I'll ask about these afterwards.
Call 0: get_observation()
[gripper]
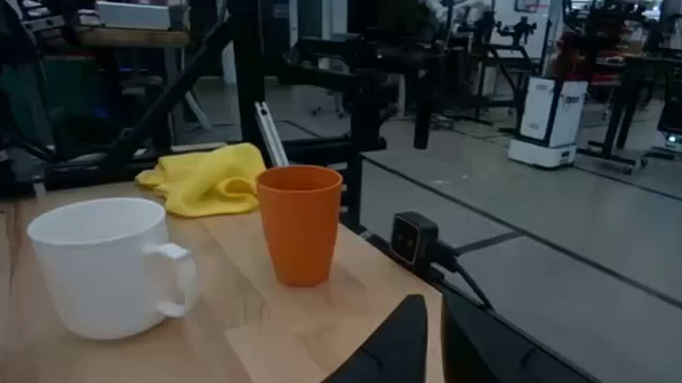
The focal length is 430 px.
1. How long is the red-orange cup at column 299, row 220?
4.7 inches
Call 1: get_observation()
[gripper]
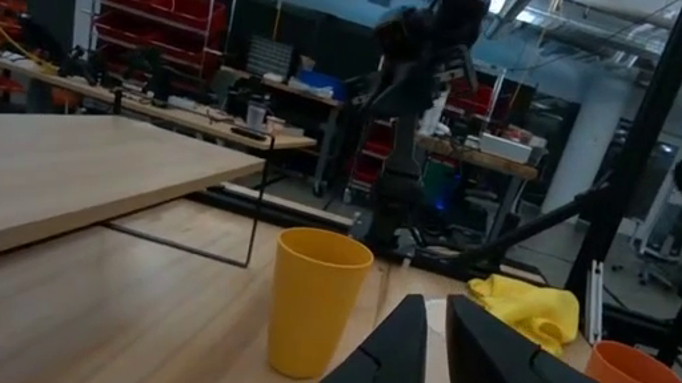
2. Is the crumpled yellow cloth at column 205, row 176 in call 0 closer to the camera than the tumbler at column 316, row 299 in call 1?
No
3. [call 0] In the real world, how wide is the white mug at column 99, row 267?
3.7 inches
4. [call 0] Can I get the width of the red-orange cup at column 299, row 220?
2.7 inches
